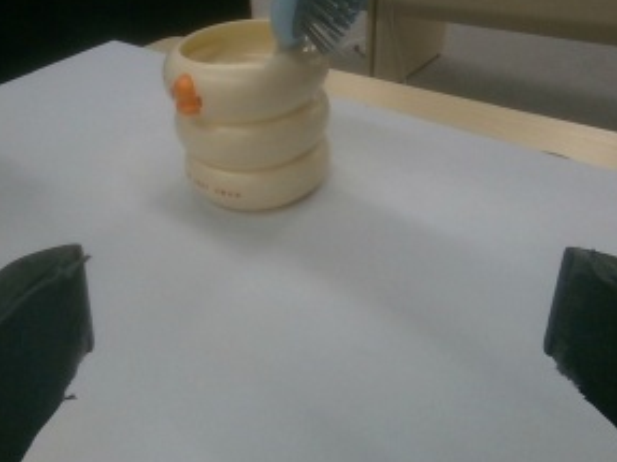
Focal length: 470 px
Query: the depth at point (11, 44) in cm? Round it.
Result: 112 centimeters
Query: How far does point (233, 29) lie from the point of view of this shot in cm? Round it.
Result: 32 centimeters
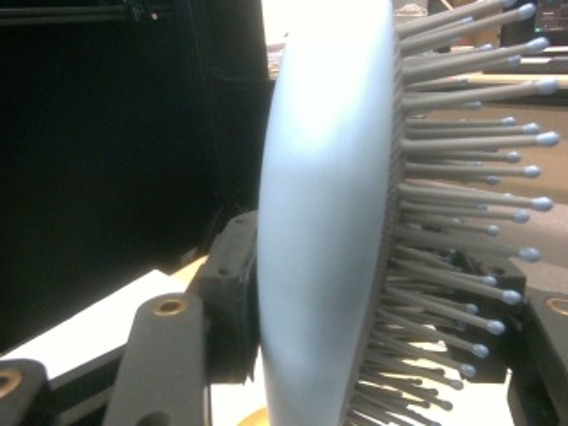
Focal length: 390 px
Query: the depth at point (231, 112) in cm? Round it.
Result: 137 centimeters
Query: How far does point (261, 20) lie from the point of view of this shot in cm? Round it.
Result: 123 centimeters
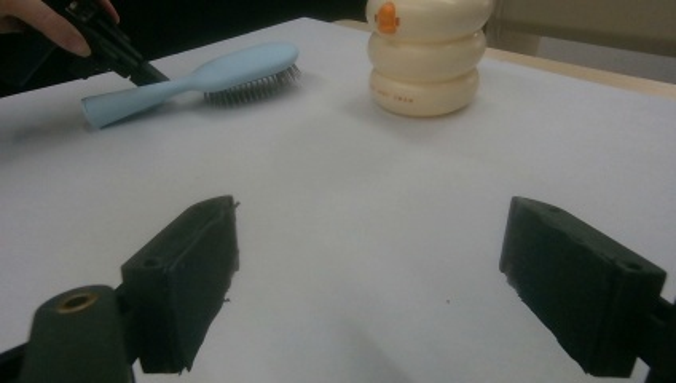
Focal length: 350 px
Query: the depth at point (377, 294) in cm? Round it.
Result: 18 centimeters
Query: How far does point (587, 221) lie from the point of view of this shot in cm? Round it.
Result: 21 centimeters
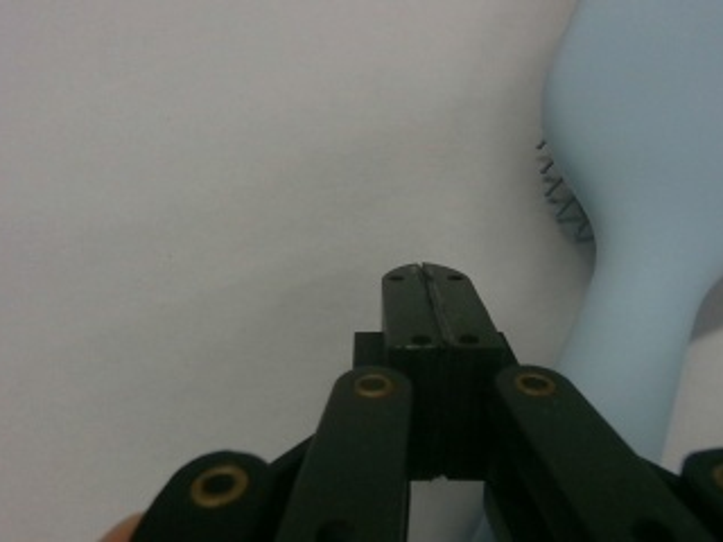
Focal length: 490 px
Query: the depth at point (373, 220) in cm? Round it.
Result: 15 centimeters
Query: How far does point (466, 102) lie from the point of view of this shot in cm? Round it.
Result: 16 centimeters
